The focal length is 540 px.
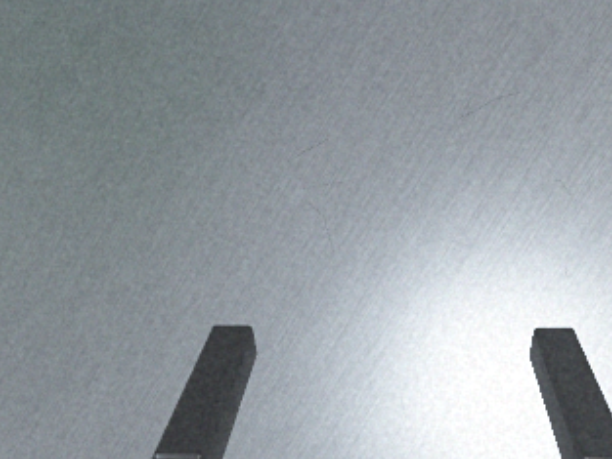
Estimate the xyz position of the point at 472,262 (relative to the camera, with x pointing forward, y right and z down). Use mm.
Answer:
(117, 38, 8)

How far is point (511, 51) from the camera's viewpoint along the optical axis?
12.3 centimetres

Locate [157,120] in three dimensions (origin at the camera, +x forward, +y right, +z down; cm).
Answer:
(19.3, -4.8, -3.6)

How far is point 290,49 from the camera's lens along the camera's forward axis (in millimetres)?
165

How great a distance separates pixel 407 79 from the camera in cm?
13.8

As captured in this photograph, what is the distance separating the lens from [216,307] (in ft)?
0.518

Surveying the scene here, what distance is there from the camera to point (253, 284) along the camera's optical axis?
152 millimetres

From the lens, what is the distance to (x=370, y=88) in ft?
0.474

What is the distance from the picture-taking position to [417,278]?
0.124m

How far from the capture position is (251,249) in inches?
6.12

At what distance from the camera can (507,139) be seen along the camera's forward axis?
0.389 ft

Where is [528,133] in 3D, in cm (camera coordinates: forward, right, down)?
(11.6, 5.1, -2.2)
